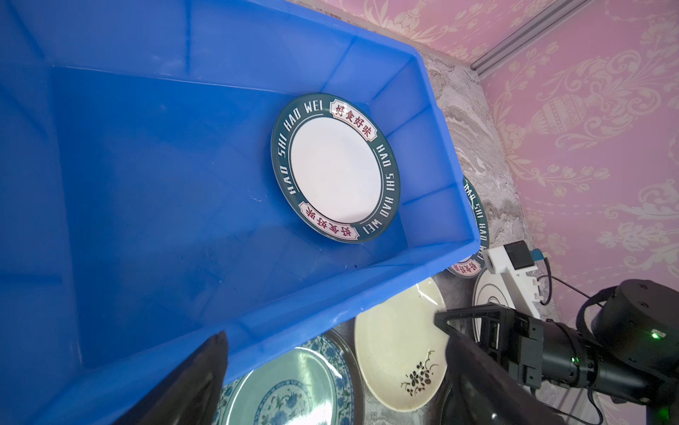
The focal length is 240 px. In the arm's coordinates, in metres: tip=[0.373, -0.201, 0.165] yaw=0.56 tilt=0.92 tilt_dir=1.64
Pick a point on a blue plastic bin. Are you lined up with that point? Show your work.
Blue plastic bin: pixel (159, 247)
Spot straight below the gripper: (284, 329)
Gap right in the picture: about -0.074 m
Gap up in the picture: about 0.053 m
Picture right, in the arm's axes = (cos(yaw), sin(yaw)) = (cos(0.56), sin(0.56)) = (0.847, 0.531)
Picture up, in the arm's axes = (-sin(yaw), cos(yaw)) = (-0.531, 0.847)
Move = gap right * picture right + gap up * picture up = -0.074 * (0.847, 0.531) + 0.053 * (-0.531, 0.847) = (-0.091, 0.006) m
Target = tip + move = (0.373, -0.201) + (-0.091, 0.006) = (0.282, -0.195) m
Distance to move = sqrt((-0.091)^2 + 0.006^2) = 0.091 m
Lined up (within 0.02 m)? 0.091 >= 0.02, so no
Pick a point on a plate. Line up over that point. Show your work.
Plate: pixel (336, 170)
Spot straight below the gripper: (284, 329)
Gap right in the picture: about 0.083 m
Gap up in the picture: about 0.149 m
Picture right, in the arm's axes = (cos(yaw), sin(yaw)) = (cos(0.56), sin(0.56)) = (0.847, 0.531)
Picture up, in the arm's axes = (-sin(yaw), cos(yaw)) = (-0.531, 0.847)
Move = gap right * picture right + gap up * picture up = 0.083 * (0.847, 0.531) + 0.149 * (-0.531, 0.847) = (-0.009, 0.170) m
Target = tip + move = (0.373, -0.201) + (-0.009, 0.170) = (0.364, -0.031) m
Distance to move = sqrt((-0.009)^2 + 0.170^2) = 0.170 m
Lined up already (within 0.02 m)? 0.170 >= 0.02, so no
